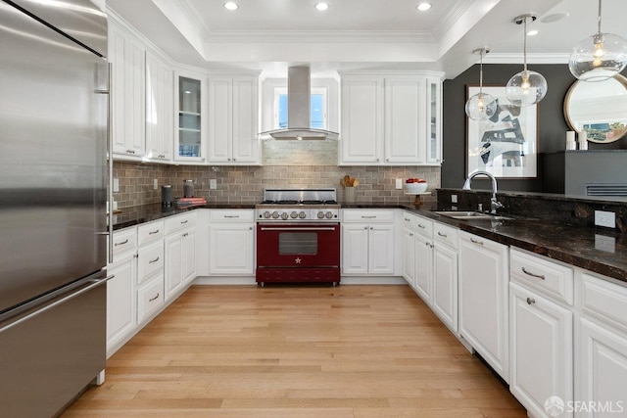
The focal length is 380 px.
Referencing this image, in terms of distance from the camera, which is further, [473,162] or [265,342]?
[473,162]

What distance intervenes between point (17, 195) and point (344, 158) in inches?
133

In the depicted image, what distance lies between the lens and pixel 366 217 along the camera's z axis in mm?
4180

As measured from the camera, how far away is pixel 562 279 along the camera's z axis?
1.44 metres

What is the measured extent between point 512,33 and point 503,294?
2576mm

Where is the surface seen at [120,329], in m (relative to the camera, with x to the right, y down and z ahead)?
(-1.25, 0.78, 2.44)

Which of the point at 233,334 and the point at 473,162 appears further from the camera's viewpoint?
the point at 473,162

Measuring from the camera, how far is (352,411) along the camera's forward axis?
6.10ft

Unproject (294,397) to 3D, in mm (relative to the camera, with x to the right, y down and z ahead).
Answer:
(-101, 996, 1980)

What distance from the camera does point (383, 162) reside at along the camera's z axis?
14.5 ft

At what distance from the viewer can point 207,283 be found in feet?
13.9

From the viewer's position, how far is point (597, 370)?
1271 mm

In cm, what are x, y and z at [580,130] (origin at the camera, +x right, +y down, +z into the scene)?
(332, -97, 467)

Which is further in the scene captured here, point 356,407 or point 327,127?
point 327,127

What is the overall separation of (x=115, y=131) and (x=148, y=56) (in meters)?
1.02

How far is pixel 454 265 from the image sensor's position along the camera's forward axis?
2643 mm

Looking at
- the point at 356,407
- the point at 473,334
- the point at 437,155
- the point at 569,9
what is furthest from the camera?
the point at 437,155

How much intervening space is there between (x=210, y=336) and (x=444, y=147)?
3.55m

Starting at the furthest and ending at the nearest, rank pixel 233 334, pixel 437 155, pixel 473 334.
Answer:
pixel 437 155 > pixel 233 334 > pixel 473 334

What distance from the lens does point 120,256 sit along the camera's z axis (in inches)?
94.3

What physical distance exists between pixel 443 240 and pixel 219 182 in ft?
9.53

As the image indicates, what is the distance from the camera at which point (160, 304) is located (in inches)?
123

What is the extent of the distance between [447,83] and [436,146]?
3.04ft
